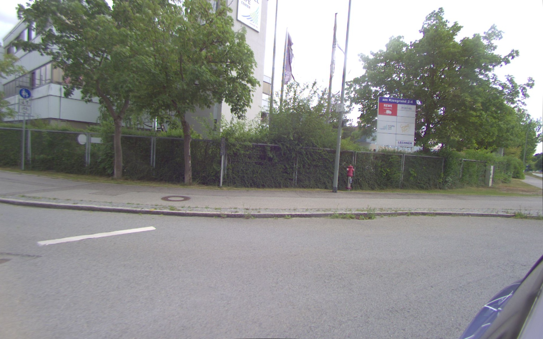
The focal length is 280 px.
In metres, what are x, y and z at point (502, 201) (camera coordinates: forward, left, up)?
(10.64, -8.90, -1.29)

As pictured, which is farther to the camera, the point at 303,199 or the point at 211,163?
the point at 211,163

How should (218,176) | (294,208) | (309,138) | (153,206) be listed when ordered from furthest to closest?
1. (309,138)
2. (218,176)
3. (294,208)
4. (153,206)

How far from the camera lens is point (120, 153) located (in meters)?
10.4

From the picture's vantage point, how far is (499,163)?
21685mm

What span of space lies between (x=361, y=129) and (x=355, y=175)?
770 cm

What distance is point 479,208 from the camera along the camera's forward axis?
9.04 m

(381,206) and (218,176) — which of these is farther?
(218,176)

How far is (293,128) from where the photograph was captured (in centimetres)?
1122

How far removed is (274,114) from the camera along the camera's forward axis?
483 inches

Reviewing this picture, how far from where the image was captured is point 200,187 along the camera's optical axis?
31.6 ft

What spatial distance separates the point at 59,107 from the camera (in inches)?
885

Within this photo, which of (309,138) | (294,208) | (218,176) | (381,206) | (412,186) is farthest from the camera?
(412,186)

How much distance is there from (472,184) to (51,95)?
30.9 m

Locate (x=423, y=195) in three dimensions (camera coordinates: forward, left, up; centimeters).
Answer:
(1101, -611, -111)

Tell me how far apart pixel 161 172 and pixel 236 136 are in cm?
322

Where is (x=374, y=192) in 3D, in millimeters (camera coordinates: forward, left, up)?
(11012, -4163, -1001)

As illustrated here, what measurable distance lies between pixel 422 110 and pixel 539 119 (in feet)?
162

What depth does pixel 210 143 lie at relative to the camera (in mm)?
10624

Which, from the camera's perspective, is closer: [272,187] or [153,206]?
[153,206]

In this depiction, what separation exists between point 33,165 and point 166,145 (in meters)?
6.17

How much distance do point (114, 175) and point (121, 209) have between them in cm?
474

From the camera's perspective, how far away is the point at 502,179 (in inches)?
878
